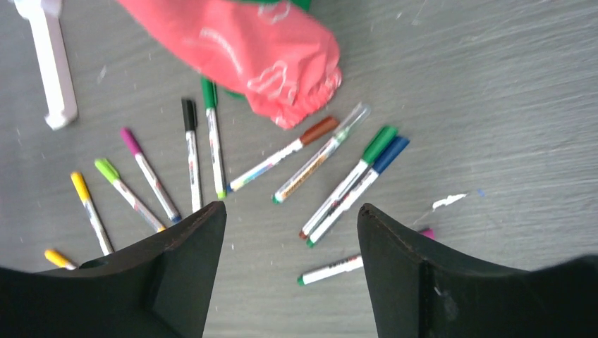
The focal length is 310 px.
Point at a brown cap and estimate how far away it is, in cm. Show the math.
Position in the image: (326, 124)
Edge pixels: (301, 140), (336, 119)
Size in pixels = sqrt((336 - 301)^2 + (140 - 119)^2) = 41 px
Physical size ≈ 4.0 cm
Distance = focal length * physical size / size in pixels = 310 * 4.0 / 41 = 30.2 cm
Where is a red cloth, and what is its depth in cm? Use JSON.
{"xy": [258, 47], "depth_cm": 20.2}
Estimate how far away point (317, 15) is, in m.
0.310
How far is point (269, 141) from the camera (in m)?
0.330
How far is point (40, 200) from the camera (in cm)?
44.9
